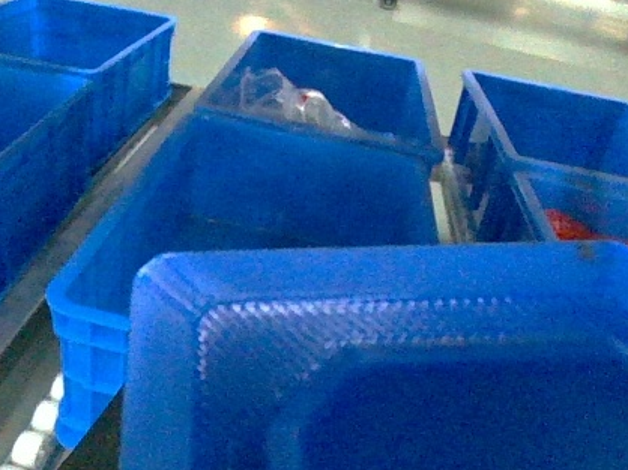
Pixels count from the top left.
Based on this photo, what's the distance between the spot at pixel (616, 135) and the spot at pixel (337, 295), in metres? 1.291 meters.
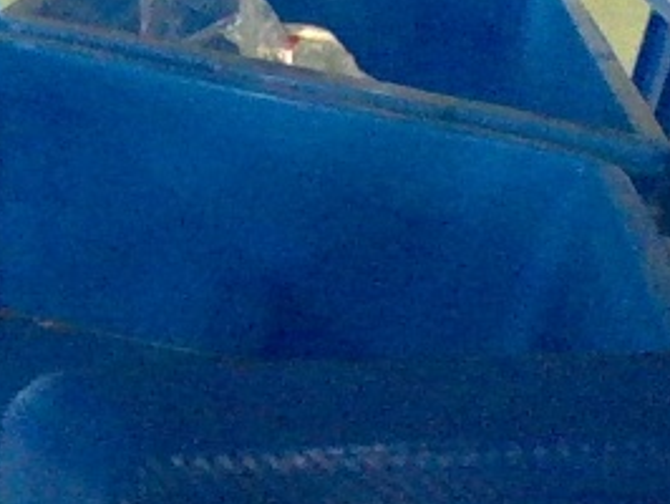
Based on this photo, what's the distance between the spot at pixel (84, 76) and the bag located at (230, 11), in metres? 0.251 meters.
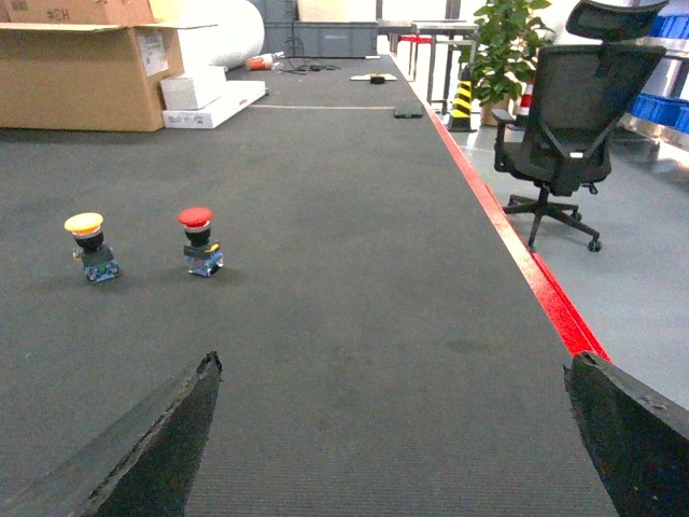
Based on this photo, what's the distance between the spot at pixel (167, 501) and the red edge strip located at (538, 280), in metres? 0.538 meters.
